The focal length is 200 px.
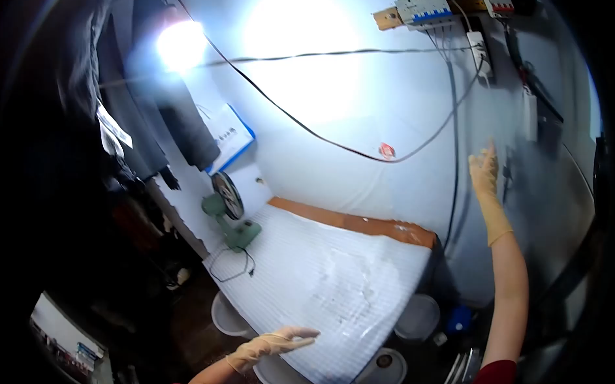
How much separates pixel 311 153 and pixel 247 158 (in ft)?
1.84

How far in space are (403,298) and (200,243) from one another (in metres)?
1.31

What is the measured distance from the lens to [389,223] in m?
0.95

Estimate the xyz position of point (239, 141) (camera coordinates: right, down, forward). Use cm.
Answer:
(-43.0, -31.6, 119.2)

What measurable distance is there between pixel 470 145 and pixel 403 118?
243 millimetres

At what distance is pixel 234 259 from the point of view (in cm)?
115.9

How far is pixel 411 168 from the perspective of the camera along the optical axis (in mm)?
657

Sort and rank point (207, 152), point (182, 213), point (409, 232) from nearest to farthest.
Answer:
point (207, 152)
point (409, 232)
point (182, 213)

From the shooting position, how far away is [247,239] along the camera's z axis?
4.118ft

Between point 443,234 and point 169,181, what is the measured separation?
4.115 ft

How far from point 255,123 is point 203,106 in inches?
15.40

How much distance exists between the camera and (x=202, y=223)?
121.0 centimetres

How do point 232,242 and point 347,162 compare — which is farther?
point 232,242

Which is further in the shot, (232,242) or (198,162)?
(232,242)

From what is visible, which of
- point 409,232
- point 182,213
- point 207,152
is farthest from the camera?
point 182,213

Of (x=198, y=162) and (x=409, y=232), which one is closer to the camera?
(x=198, y=162)

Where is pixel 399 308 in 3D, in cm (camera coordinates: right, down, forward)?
(34.0, 43.1, 59.3)

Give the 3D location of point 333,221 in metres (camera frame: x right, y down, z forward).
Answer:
(0.161, 0.183, 1.240)

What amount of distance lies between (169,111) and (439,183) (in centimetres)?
112.6

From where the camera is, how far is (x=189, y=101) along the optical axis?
59.7 cm

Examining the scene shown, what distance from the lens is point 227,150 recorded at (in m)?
1.23

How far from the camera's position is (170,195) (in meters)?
1.09

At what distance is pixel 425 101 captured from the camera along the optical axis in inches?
17.91
